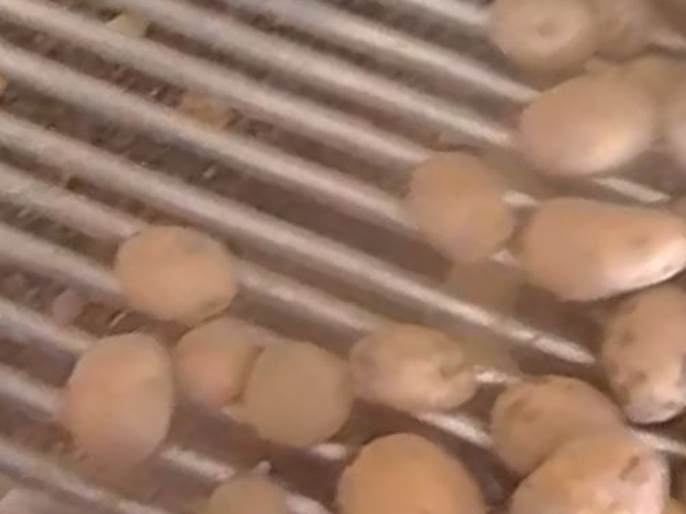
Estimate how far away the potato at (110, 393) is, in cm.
53.5
